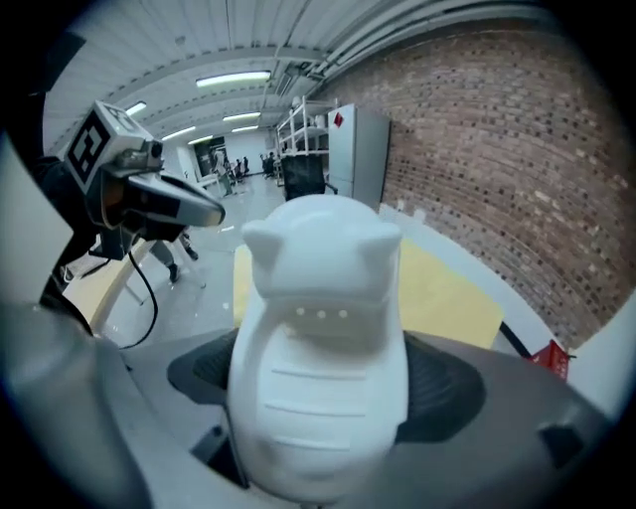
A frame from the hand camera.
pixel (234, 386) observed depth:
0.07 m
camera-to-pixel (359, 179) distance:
1.54 m
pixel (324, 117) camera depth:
1.97 m
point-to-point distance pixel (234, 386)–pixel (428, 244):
1.86 m
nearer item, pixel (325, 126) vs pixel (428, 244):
pixel (428, 244)
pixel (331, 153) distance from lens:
1.63 m
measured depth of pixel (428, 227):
1.38 m
